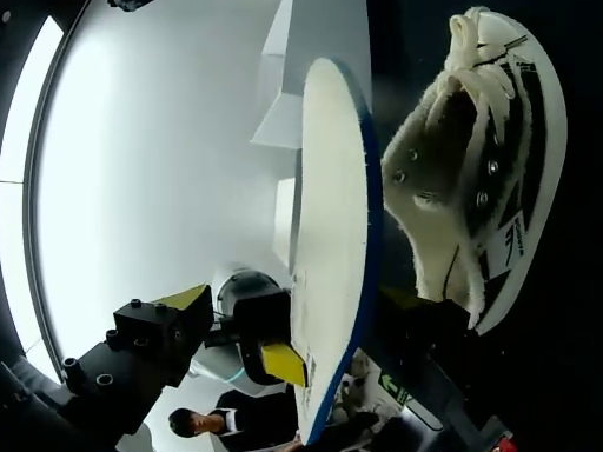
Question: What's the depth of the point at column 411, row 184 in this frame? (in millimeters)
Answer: 159 millimeters

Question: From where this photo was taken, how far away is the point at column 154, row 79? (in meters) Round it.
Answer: 1.21 meters

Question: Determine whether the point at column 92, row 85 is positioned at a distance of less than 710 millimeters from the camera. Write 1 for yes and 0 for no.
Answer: 0

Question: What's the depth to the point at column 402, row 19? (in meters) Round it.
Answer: 0.24 meters

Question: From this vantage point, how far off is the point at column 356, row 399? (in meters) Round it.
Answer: 1.56 meters

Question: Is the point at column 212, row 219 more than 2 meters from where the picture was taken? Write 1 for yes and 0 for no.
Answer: 0

